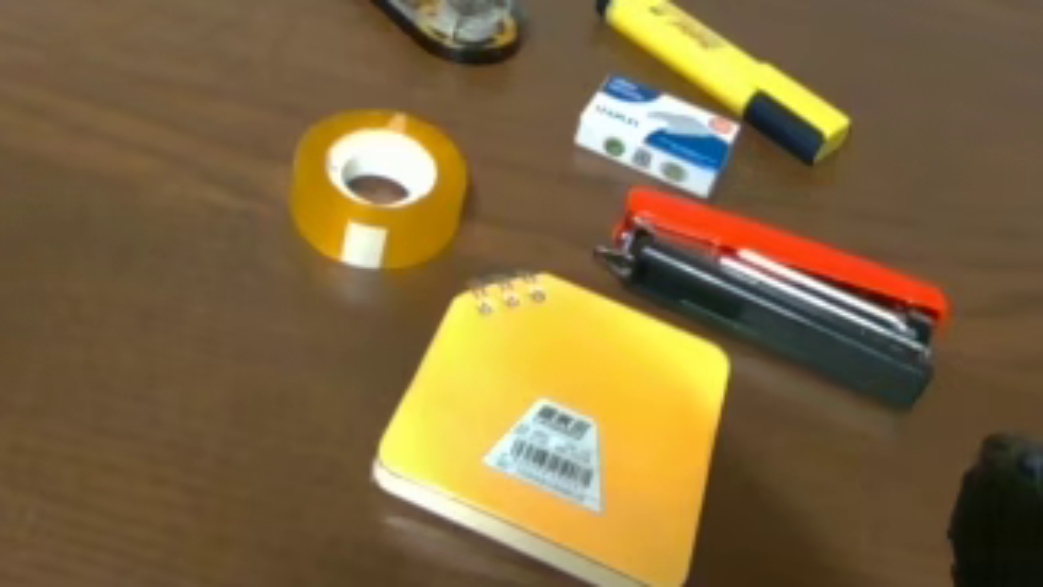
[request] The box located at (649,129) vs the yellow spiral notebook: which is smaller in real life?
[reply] the box
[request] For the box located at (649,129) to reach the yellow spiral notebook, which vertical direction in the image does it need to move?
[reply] down
